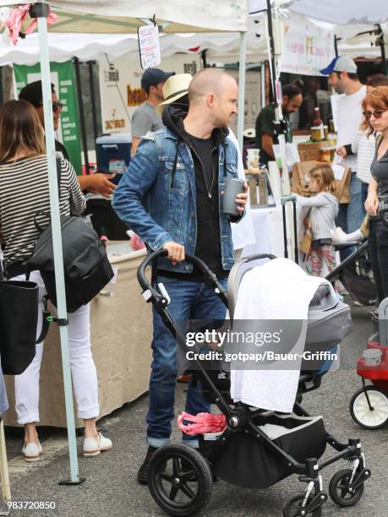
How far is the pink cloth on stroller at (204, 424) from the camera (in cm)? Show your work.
Opposite edges: (177, 424), (226, 425)
True size ≈ 20.6 cm
Size in pixels = √((226 - 177)² + (425 - 424)²) = 49 px
Focal length ≈ 900 px
Depth = focal length · true size / size in pixels = 900 · 20.6 / 49 = 378.4 cm
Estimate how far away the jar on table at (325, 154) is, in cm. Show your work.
Opposite edges: (326, 146), (326, 163)
True size ≈ 17.8 cm
Size in pixels = 163 - 146 = 17 px
Depth = focal length · true size / size in pixels = 900 · 17.8 / 17 = 942.4 cm
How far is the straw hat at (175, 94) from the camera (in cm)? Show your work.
Opposite edges: (190, 74), (159, 113)
True size ≈ 31.5 cm
Size in pixels = √((190 - 159)² + (113 - 74)²) = 50 px
Depth = focal length · true size / size in pixels = 900 · 31.5 / 50 = 567.0 cm
